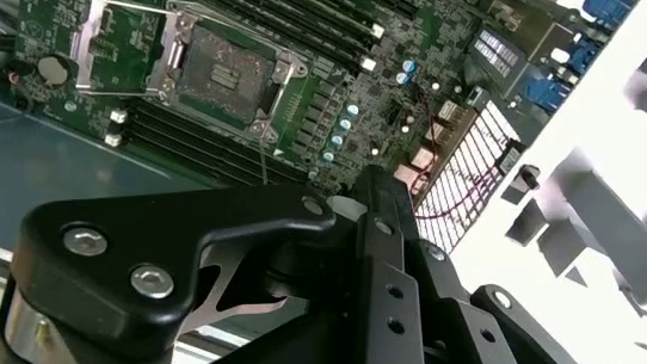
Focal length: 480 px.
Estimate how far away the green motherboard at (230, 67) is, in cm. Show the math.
Physical span ≈ 31.3 cm
Edge pixels: (25, 67), (462, 67)
Span in pixels = 462 - 25 = 437 px
Distance from the camera = focal length × physical span / span in pixels = 480 × 31.3 / 437 = 34.4 cm
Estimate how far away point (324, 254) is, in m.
0.11
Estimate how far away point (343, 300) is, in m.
0.10
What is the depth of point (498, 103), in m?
0.28
